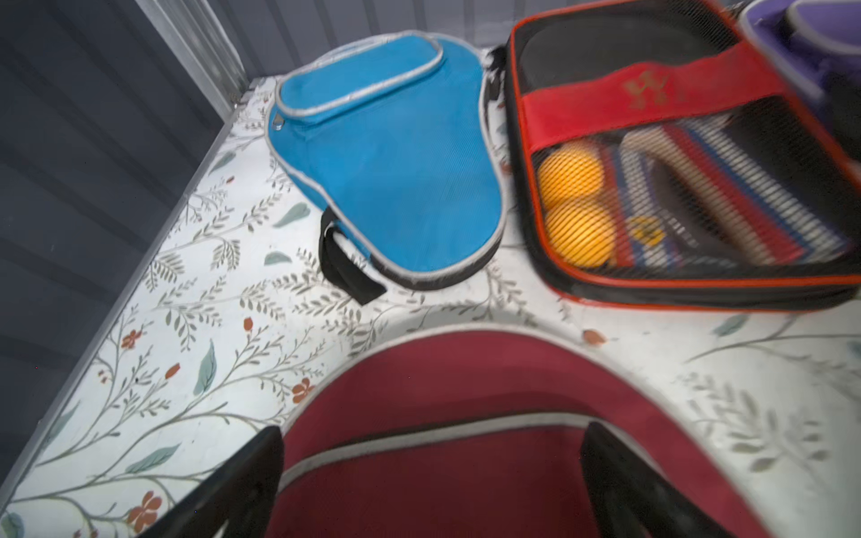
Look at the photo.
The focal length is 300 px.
Give me the range from the camera to the black-and-red pack at pixel (689,195). Tell me briefly.
Around 167 millimeters.
Point the gripper at the black-and-red pack at pixel (689,195): going by the camera picture, up or down? Tell me briefly.
Up, in the image.
In image terms, is the black-and-red pack at pixel (689,195) left of the end effector?
No.
